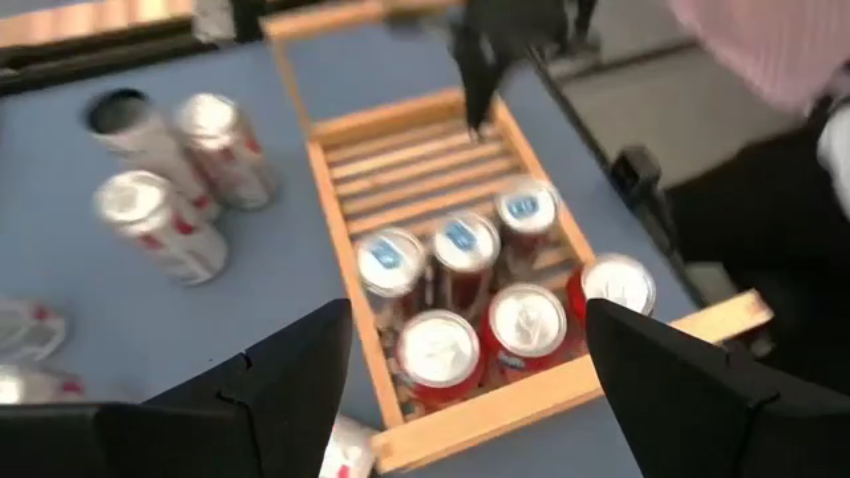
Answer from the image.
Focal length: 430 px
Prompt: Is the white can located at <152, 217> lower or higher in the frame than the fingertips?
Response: higher

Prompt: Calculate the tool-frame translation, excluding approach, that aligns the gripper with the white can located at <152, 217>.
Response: left 247 mm, down 48 mm

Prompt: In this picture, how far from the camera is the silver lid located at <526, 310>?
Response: 308 mm

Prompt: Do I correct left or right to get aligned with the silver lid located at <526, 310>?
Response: right

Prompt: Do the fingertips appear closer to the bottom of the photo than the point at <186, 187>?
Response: yes

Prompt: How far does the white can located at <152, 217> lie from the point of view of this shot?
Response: 364 mm

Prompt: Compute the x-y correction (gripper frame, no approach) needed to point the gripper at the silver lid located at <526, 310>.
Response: right 59 mm, down 95 mm

